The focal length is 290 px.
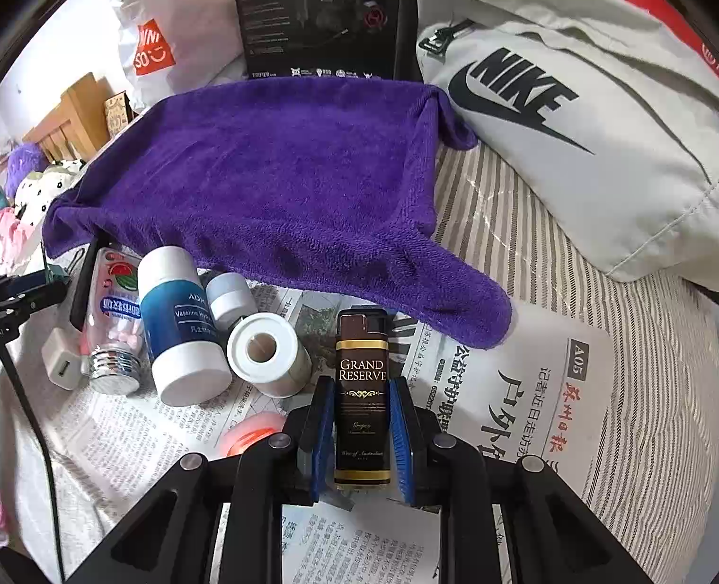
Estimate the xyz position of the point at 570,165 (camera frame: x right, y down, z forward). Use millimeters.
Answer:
(138, -87, 143)

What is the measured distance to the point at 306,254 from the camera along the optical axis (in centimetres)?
12.6

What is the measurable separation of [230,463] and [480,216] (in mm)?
194

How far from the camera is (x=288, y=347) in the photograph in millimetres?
105

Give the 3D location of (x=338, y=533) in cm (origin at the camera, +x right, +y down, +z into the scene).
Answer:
(-0.9, 10.0, 9.1)

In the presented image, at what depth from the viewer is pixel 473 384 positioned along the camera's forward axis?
4.83 inches

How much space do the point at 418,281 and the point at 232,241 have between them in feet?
0.289

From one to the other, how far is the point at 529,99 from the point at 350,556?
28.5 centimetres

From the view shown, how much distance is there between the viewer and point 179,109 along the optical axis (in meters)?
0.256

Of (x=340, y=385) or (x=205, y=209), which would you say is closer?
(x=340, y=385)

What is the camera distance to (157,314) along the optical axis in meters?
0.107

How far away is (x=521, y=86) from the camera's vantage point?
0.149 meters

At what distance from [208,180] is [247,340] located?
0.521 feet

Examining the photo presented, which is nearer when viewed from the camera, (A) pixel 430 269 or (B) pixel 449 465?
(B) pixel 449 465

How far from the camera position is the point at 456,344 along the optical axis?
13.3 cm

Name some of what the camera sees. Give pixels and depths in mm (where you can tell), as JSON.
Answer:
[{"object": "newspaper", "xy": [521, 391], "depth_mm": 117}, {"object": "brown lighter", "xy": [362, 391], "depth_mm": 111}, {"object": "purple towel", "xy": [270, 179], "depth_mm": 192}, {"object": "blue-and-white bottle", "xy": [178, 328], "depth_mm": 105}, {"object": "white roll", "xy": [265, 353], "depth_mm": 111}, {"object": "clear pill bottle", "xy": [113, 321]}]

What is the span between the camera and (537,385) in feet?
0.383

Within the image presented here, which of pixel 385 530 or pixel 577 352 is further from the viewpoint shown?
pixel 577 352
